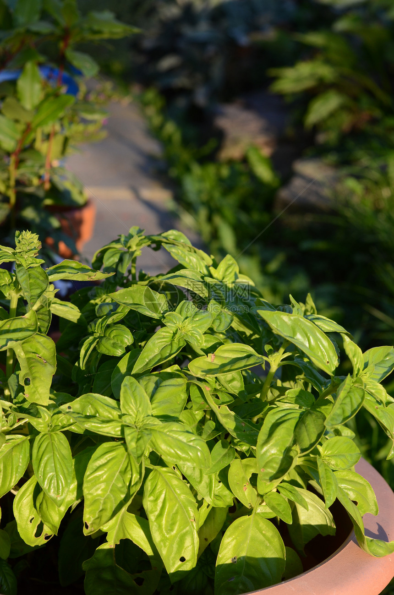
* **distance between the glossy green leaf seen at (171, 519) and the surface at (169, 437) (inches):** 2.5
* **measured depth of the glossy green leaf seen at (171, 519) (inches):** 21.0
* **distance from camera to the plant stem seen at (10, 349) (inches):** 22.5
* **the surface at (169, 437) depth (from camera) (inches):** 20.6
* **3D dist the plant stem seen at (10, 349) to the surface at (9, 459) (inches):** 3.4
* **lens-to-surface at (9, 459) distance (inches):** 21.1
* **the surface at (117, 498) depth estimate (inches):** 20.3
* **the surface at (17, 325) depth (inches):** 21.2
